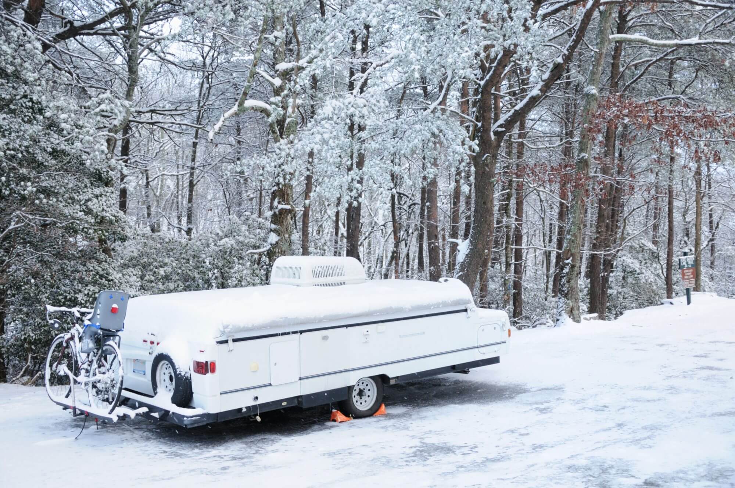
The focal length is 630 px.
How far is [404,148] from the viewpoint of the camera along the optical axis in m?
14.8

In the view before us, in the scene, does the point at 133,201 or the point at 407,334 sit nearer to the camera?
the point at 407,334

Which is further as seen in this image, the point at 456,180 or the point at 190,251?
the point at 456,180

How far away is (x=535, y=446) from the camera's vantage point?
659cm

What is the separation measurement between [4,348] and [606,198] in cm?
1913

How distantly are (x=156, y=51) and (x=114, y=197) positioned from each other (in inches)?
172

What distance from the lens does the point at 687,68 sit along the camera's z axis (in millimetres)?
23297

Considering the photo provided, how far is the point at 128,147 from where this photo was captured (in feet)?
74.3

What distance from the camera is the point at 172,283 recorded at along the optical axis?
1555 centimetres

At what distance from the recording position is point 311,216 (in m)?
35.6

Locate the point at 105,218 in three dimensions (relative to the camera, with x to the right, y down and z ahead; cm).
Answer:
(-495, -49, 1185)

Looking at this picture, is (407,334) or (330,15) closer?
(407,334)

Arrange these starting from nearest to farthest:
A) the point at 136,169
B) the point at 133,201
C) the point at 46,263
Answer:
1. the point at 46,263
2. the point at 136,169
3. the point at 133,201

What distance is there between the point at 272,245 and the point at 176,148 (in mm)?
20233

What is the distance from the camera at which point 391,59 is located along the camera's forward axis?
14547 mm

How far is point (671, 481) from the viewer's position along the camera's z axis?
17.8 ft

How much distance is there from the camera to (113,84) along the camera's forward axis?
18.4 m

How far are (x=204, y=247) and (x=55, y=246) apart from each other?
18.4 ft

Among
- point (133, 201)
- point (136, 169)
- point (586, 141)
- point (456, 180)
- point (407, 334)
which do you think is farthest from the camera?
point (133, 201)

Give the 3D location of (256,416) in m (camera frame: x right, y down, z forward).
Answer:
(-1.32, 2.06, 7.46)

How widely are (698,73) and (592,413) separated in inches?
746

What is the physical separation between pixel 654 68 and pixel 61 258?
22.6 m

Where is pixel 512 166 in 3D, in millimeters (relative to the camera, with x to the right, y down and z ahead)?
(5242, -2797, 22656)
